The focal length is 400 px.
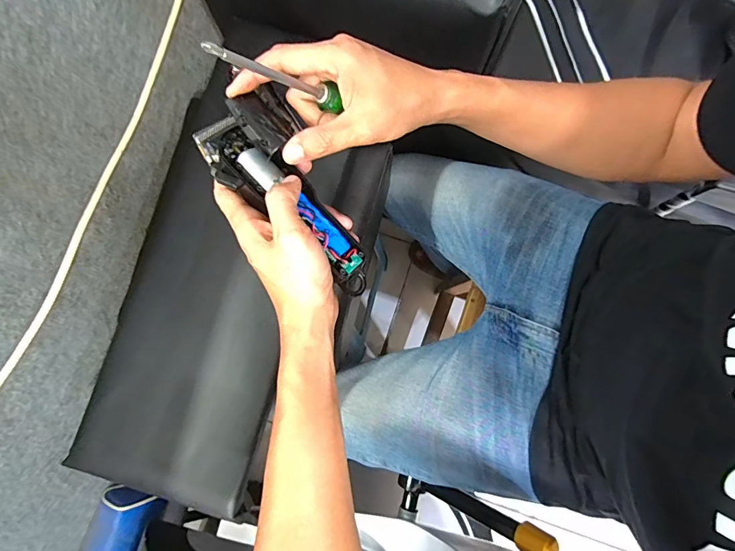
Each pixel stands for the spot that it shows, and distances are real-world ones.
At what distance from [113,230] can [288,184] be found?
1.197ft

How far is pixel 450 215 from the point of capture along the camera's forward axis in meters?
0.614

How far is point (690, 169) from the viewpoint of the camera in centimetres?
37.8

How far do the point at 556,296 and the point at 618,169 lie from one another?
0.161 meters

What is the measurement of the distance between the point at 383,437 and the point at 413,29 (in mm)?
509

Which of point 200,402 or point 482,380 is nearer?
point 200,402

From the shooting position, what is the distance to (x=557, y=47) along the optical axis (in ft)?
1.900

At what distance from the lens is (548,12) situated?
57.9 centimetres

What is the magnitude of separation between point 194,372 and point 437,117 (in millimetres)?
379

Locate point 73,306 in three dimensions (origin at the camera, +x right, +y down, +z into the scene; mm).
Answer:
(-381, 40, 516)

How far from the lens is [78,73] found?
42.5cm

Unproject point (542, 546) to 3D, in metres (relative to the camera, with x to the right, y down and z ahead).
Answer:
(0.189, 0.292, 0.429)

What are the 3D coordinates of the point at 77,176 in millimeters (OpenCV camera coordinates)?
(-335, -115, 460)

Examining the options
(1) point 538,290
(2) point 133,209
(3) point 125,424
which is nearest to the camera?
(3) point 125,424

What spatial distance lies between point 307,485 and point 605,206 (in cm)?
51.5

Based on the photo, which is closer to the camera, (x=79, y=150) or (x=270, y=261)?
(x=270, y=261)

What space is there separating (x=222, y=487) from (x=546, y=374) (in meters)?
0.391

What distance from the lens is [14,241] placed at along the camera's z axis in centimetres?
41.1

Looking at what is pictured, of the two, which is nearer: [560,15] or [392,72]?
[392,72]

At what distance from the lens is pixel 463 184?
61.1 centimetres

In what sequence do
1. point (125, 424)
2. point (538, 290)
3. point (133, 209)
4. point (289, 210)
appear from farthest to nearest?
point (133, 209) → point (538, 290) → point (125, 424) → point (289, 210)

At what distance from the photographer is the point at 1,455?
479 mm

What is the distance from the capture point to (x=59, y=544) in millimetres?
655
